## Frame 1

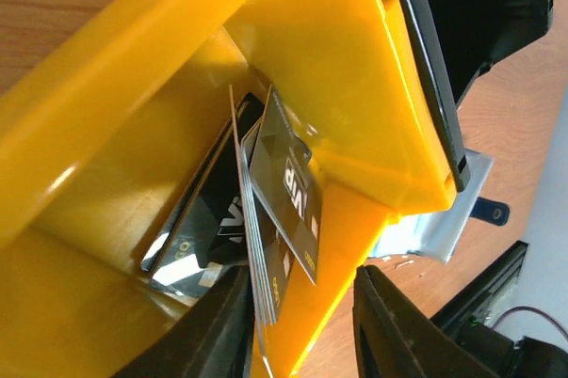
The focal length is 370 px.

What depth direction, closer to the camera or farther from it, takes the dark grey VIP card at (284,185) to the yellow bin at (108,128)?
Closer.
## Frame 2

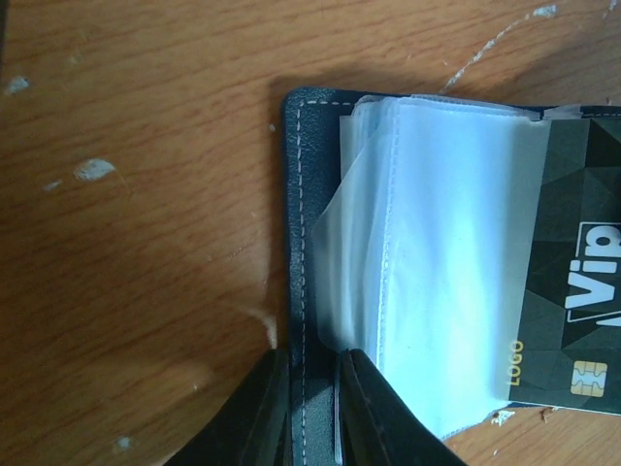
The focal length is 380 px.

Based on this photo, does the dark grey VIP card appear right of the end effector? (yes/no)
Yes.
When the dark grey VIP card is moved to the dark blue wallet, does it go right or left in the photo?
Left.
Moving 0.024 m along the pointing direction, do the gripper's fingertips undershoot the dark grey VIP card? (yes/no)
No.
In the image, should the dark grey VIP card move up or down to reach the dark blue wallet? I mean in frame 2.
Up.
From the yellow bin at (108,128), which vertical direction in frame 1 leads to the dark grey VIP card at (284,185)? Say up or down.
Down.
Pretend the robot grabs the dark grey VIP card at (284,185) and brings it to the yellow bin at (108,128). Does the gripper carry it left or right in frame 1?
Left.
